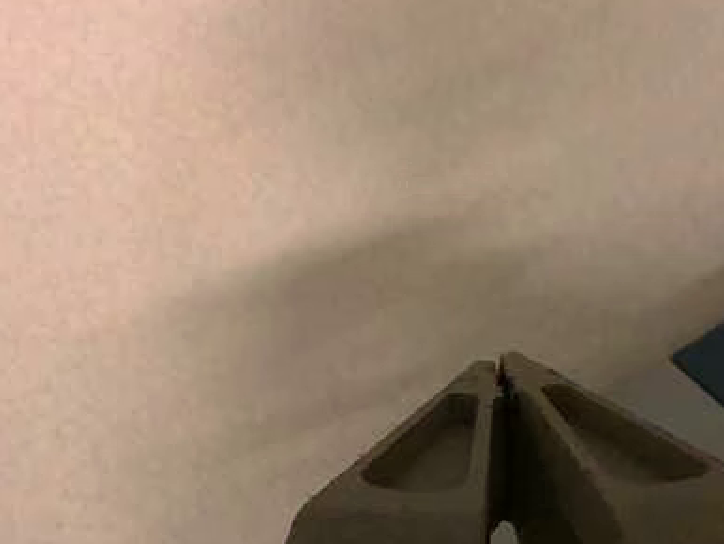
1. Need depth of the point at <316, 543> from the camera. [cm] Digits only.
7.9
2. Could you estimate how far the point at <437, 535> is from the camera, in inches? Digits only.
3.1
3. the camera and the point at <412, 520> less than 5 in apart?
Yes
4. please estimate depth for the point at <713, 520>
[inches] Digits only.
3.1
